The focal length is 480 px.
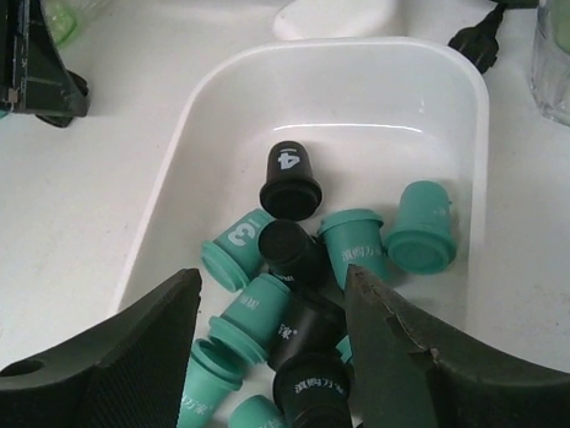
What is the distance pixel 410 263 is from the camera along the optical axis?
0.825ft

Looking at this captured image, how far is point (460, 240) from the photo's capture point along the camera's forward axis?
10.09 inches

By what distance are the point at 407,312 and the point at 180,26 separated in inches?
15.11

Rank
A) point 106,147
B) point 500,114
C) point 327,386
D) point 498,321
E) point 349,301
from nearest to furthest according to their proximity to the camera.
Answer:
1. point 349,301
2. point 327,386
3. point 498,321
4. point 500,114
5. point 106,147

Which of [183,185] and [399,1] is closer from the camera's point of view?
[183,185]

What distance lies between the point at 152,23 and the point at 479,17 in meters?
0.273

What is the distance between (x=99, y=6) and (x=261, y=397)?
41.0cm

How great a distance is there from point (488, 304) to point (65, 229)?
0.283 meters

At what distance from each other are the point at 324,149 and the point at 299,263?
0.098m

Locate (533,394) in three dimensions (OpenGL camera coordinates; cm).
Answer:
(2.2, -1.6, -4.3)

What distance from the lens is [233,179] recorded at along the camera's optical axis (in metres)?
0.318

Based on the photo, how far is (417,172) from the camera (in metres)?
0.290

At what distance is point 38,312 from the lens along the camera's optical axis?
12.44 inches

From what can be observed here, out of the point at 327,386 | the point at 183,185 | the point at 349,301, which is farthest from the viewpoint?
the point at 183,185

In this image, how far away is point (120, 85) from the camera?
0.404m

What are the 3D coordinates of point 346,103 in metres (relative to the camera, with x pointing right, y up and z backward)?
(0.038, 0.069, -0.305)

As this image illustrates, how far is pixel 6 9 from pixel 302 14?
0.190 meters

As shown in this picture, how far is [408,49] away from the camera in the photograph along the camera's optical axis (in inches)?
10.24

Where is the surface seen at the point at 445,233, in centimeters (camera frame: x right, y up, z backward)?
(8.0, -1.0, -24.1)

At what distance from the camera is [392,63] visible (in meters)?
0.271

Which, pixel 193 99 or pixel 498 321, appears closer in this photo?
pixel 498 321

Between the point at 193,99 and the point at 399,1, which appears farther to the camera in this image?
the point at 399,1

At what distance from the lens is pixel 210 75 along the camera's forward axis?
0.285 m
